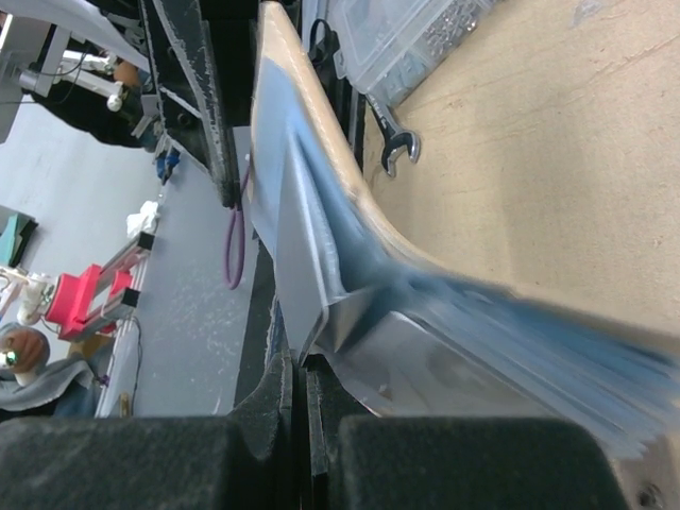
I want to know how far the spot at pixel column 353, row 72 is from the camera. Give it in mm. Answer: 371
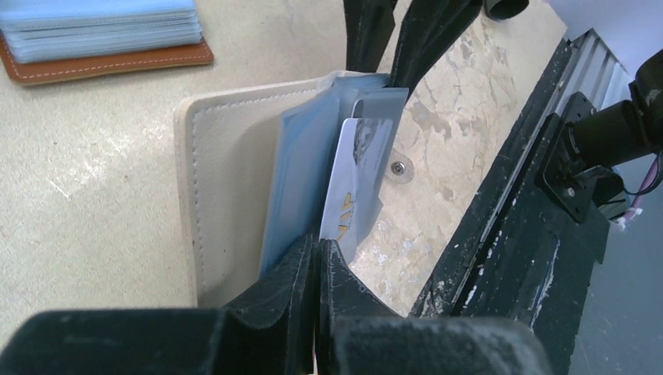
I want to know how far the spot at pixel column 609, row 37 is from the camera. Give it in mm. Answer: 550
